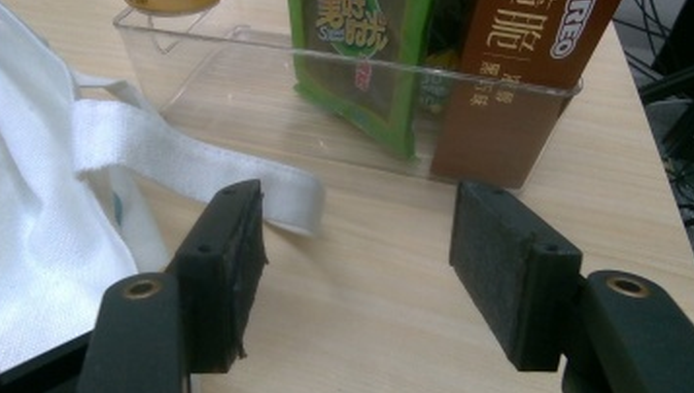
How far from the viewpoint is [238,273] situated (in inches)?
2.97

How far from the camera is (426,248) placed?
9.35 inches

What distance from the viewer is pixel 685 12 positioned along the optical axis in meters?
1.132

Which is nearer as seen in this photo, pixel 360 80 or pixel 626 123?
pixel 360 80

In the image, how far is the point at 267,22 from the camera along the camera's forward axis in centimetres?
39.8

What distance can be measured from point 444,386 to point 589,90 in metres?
0.264

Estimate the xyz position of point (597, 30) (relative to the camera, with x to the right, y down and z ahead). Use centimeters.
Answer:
(10.5, -7.0, 18.1)

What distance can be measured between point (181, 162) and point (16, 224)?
0.061 meters

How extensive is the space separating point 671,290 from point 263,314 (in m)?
0.206

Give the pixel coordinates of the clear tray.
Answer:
[230,67]

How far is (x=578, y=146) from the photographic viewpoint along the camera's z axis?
0.295 metres

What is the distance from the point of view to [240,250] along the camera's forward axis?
77 millimetres

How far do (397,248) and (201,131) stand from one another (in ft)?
0.532

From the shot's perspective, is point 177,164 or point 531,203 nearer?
point 177,164

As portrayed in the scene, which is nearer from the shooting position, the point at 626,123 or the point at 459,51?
the point at 459,51

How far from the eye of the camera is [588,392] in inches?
2.71

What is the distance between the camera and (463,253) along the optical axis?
0.107 meters

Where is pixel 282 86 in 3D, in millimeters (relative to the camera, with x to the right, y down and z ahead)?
(-39, -66, 249)
